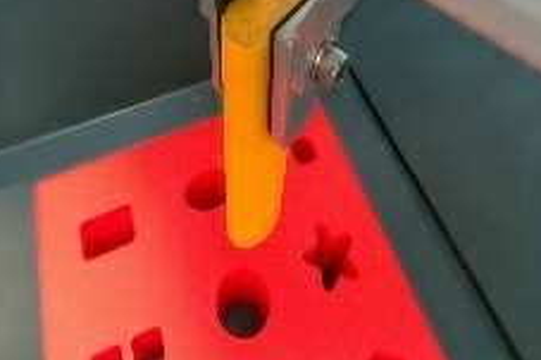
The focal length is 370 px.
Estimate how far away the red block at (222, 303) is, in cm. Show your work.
Real size: about 23.6 cm
Edges: (44, 313), (410, 293)
Size in pixels = sqrt((410 - 44)^2 + (313 - 293)^2) = 367 px
Distance = focal length * real size / size in pixels = 370 * 23.6 / 367 = 23.8 cm
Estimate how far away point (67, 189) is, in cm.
27.0
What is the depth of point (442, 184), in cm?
32.1
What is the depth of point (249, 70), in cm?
12.2
